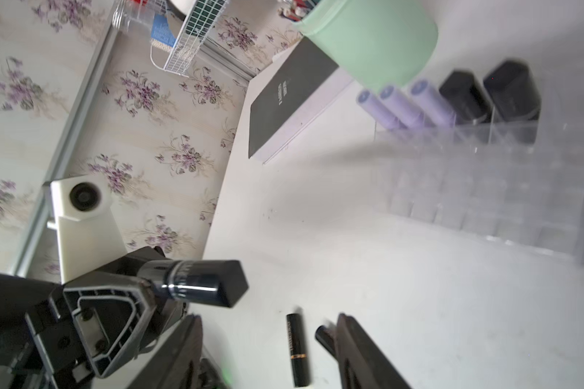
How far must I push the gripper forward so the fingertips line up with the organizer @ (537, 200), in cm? I'd say 10.7cm.
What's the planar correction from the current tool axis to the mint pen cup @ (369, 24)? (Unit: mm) The sideways and vertical offset from the gripper's axis to the mint pen cup @ (369, 24) is 111mm right and 117mm up.
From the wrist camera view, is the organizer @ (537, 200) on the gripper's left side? Nope.
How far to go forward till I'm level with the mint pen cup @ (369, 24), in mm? 248mm or so.
